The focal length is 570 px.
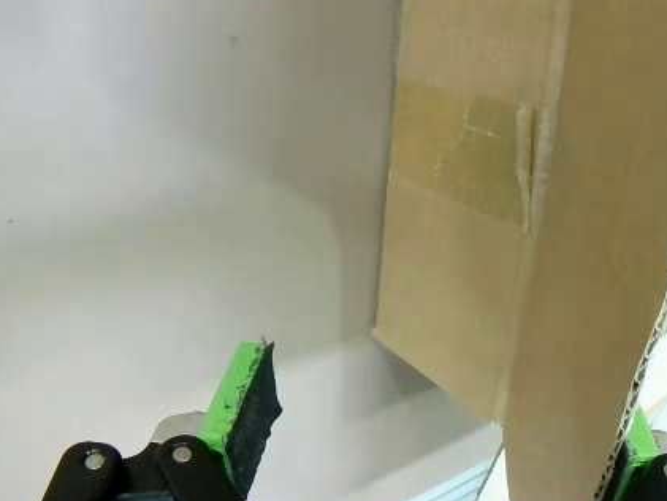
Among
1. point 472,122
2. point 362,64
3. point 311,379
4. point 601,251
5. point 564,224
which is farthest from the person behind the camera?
point 311,379

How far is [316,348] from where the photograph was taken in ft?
1.050

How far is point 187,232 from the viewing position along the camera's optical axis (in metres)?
0.255

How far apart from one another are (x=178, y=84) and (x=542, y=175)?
15.1 centimetres

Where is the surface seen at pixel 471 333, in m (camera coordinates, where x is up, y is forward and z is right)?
(-0.039, 0.261, 0.064)

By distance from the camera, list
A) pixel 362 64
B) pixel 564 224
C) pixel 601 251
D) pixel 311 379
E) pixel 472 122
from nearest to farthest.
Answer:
1. pixel 601 251
2. pixel 564 224
3. pixel 472 122
4. pixel 362 64
5. pixel 311 379

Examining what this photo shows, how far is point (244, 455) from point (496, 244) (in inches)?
6.12

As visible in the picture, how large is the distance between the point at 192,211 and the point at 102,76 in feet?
0.239

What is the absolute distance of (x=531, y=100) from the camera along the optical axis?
0.203 meters

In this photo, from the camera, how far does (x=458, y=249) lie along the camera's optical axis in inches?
10.15

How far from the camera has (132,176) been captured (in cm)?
23.1

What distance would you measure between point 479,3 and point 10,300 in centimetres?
23.4

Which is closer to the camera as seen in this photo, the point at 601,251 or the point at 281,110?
the point at 601,251

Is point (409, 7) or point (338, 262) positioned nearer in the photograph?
point (409, 7)

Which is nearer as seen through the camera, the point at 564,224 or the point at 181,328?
the point at 564,224

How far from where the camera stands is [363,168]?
0.294m

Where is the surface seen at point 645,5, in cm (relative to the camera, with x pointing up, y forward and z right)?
(6.2, 12.0, 7.8)

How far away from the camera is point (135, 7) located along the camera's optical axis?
20.5 centimetres

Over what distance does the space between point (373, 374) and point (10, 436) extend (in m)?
0.216

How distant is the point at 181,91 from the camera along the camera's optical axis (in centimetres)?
22.9

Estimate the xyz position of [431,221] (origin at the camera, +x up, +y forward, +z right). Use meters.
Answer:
(0.014, 0.272, 0.047)

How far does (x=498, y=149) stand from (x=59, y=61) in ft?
0.588

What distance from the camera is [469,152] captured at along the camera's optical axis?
24.1 cm
